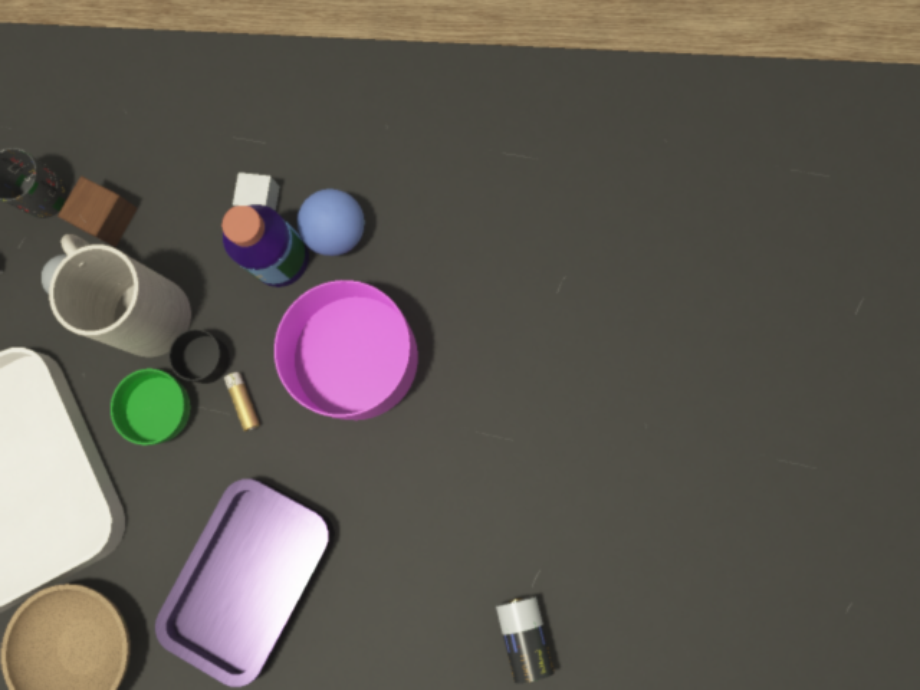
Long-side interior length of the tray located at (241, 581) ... 0.14 metres
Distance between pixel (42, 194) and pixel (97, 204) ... 0.05 metres
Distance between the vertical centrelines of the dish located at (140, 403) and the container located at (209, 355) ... 0.06 metres
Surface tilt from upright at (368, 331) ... 90°
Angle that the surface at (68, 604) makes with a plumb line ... 49°
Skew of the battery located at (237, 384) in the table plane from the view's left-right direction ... 67°
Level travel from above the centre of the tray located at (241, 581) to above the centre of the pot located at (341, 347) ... 0.21 metres
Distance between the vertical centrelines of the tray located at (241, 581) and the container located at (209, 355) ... 0.19 metres
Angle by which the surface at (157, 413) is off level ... 0°
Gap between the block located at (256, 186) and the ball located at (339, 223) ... 0.03 metres
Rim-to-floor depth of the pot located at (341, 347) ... 0.05 metres
